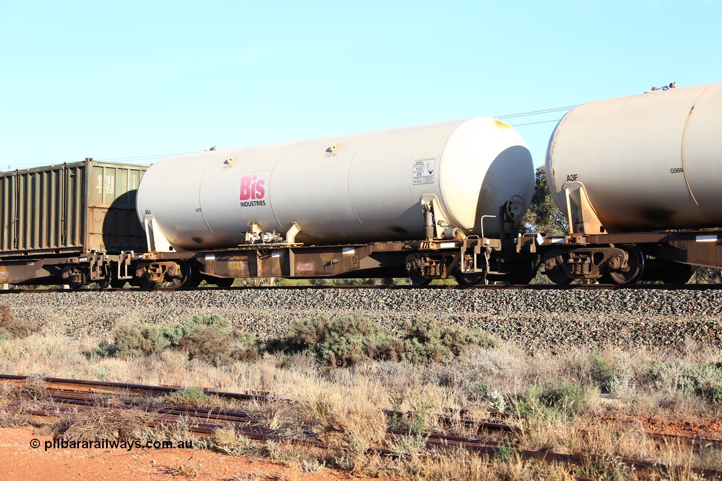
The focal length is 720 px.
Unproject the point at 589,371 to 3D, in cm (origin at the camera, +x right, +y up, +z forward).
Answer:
(288, -166, 906)

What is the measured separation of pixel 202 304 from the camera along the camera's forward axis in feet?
55.4

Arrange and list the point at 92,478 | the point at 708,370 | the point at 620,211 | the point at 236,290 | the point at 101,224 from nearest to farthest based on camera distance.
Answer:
the point at 92,478, the point at 708,370, the point at 620,211, the point at 236,290, the point at 101,224

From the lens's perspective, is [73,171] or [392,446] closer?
[392,446]

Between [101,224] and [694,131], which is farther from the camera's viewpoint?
[101,224]

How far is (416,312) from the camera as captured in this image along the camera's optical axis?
13.6 m

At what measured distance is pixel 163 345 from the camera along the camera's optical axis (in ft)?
42.4

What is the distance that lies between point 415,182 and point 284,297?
3.88 m

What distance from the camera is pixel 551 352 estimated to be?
1074 cm

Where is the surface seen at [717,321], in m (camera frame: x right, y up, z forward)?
(5.23, -1.19, 10.54)

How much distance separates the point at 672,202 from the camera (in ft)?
43.6

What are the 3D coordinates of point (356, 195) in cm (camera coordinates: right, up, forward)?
(-10, 103, 1659)

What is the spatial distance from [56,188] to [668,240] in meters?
18.0

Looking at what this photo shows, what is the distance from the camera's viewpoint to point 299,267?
18250 millimetres

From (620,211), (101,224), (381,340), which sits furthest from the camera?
(101,224)

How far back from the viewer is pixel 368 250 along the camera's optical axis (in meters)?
17.0

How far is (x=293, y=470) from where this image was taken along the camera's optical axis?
5668 mm

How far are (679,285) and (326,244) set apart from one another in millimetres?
8633

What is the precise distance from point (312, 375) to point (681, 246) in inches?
297

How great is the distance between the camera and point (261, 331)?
13773mm

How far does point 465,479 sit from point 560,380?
369cm

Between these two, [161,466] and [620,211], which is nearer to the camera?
[161,466]

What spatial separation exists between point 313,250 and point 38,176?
35.4ft
